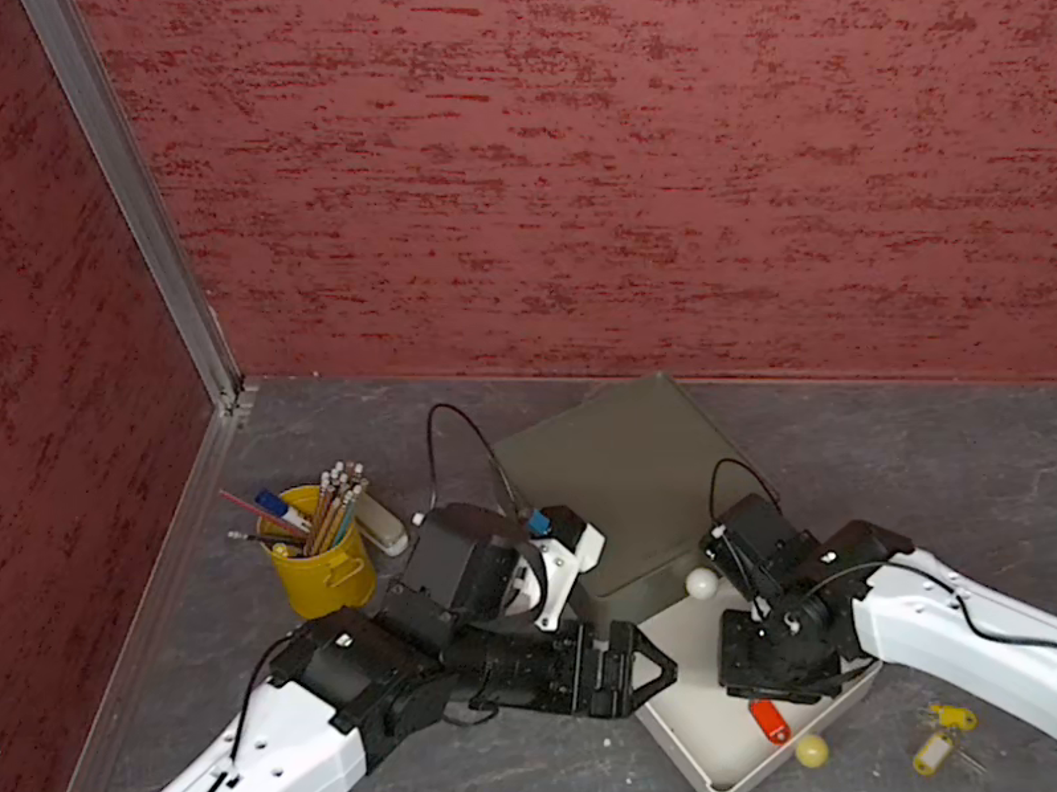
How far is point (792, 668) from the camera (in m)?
0.745
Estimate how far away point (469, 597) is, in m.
0.592
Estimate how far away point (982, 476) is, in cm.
114.7
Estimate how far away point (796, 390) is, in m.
1.239
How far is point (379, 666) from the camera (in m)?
0.533
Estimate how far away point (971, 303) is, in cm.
117.7
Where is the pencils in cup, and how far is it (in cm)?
(314, 533), 93.7 cm
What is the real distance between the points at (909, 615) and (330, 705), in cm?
34.0
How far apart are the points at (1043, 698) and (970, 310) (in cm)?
75.7
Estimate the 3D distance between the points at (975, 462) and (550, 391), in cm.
53.7
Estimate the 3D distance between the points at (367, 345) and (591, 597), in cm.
60.8
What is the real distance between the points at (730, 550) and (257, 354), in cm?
79.9
